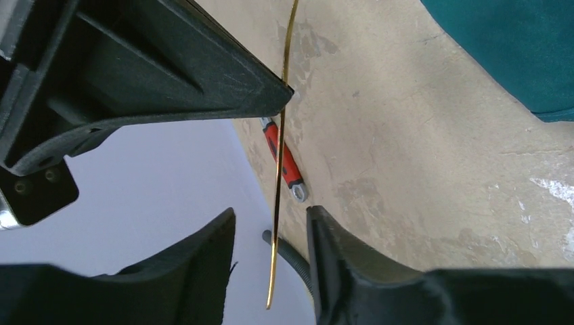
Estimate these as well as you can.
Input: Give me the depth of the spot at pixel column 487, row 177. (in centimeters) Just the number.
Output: 23.0
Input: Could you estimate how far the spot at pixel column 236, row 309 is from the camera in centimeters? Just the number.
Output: 52.9
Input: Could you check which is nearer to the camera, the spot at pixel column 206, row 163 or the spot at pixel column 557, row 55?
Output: spot at pixel column 557, row 55
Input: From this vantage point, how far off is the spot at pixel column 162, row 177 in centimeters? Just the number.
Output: 55.0
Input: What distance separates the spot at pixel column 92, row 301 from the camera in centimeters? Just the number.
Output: 4.5
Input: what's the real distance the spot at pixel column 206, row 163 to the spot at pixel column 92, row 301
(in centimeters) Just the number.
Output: 56.6
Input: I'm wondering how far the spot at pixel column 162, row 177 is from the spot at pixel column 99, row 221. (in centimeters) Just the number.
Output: 12.4
